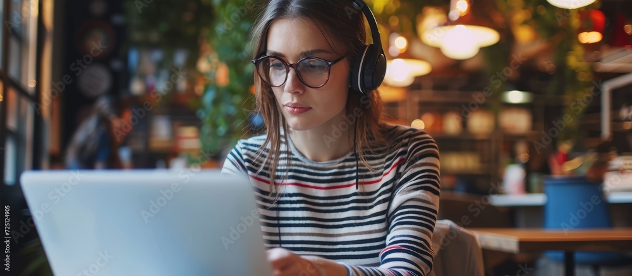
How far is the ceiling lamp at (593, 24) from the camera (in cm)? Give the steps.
Endpoints: (591, 8), (591, 43)
Physical size ≈ 20.5 cm
Size in pixels = 43 - 8 = 35 px
Focal length ≈ 540 px
Depth = focal length * physical size / size in pixels = 540 * 20.5 / 35 = 316.3 cm
